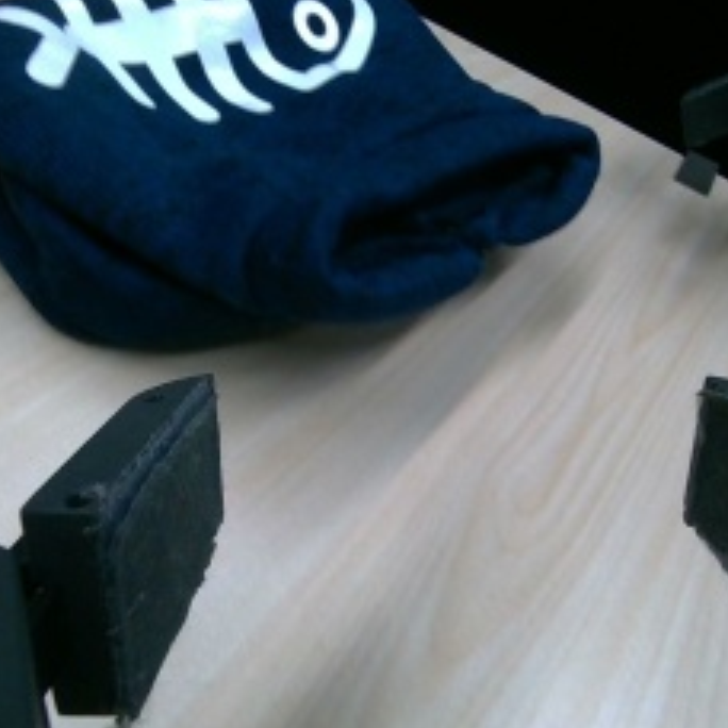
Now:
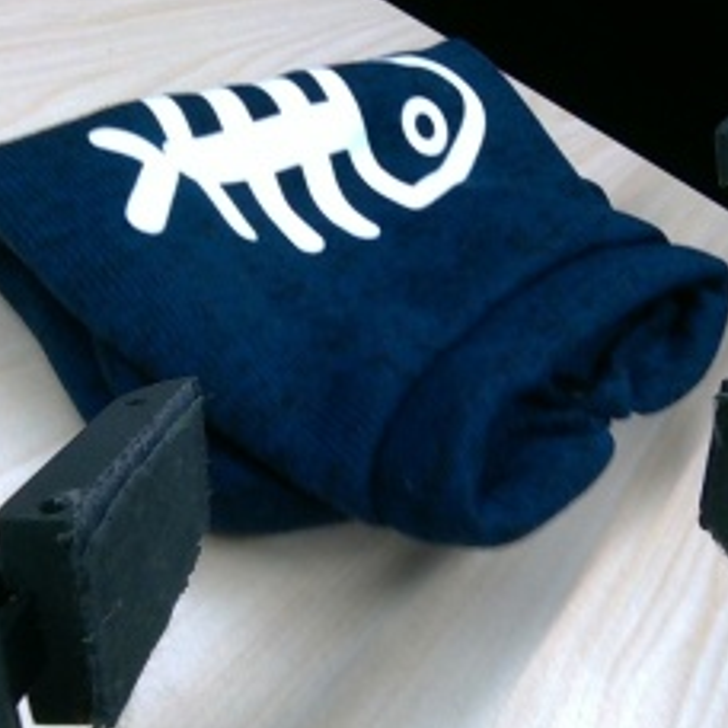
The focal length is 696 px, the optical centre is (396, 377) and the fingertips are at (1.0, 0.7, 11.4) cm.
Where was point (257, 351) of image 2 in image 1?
[147, 174]
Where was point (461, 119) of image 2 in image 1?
[351, 20]
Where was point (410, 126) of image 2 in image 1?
[301, 23]
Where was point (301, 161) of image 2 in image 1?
[198, 48]
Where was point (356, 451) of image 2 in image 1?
[231, 243]
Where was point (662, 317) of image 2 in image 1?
[536, 178]
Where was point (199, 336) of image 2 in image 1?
[94, 161]
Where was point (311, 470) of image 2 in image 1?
[194, 263]
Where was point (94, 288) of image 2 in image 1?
out of view
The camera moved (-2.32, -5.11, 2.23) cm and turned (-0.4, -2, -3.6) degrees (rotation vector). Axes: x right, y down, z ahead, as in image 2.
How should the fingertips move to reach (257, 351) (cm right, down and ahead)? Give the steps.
In image 1: (147, 174)
Lens distortion: small
Corrected for the turn = (147, 174) rotated by (0.4, 2, 3.6) degrees = (187, 157)
Disparity in y = 157 - 351 = -194 px
Pixels from centre = 157 - 377 = -220 px
Depth = (focal length * move down - pixels from centre * move ahead) / disparity = (696 * (-5.11) - (-220) * 2.23) / (-194) = (-3556.56 - (-490.6)) / (-194) = -3065.96 / (-194) = 15.8 cm
Right of the camera = (x - centre x) * depth / focal length = (257 - 396) * 15.8 / 696 = -3.2 cm
Down from the camera = (y - centre y) * depth / focal length = (351 - 377) * 15.8 / 696 = -0.6 cm
Offset = (right, down, depth) - fingertips = (-3.2, -0.6, 15.8) - (1.0, 0.7, 11.4) = (-4.2, -1.3, 4.4) cm
Would closing now pinch that exact spot? no
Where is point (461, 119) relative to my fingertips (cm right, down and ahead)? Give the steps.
In image 1: (351, 20)
Lens distortion: small
Corrected for the turn = (351, 20) rotated by (0.4, 2, 3.6) degrees = (398, 13)
Disparity in y = 13 - 119 = -106 px
Pixels from centre = 13 - 377 = -364 px
Depth = (focal length * move down - pixels from centre * move ahead) / disparity = (696 * (-5.11) - (-364) * 2.23) / (-106) = (-3556.56 - (-811.72)) / (-106) = -2744.84 / (-106) = 25.9 cm
Right of the camera = (x - centre x) * depth / focal length = (461 - 396) * 25.9 / 696 = 2.4 cm
Down from the camera = (y - centre y) * depth / focal length = (119 - 377) * 25.9 / 696 = -9.6 cm
Offset = (right, down, depth) - fingertips = (2.4, -9.6, 25.9) - (1.0, 0.7, 11.4) = (1.4, -10.3, 14.5) cm
Would closing now pinch that exact spot? no
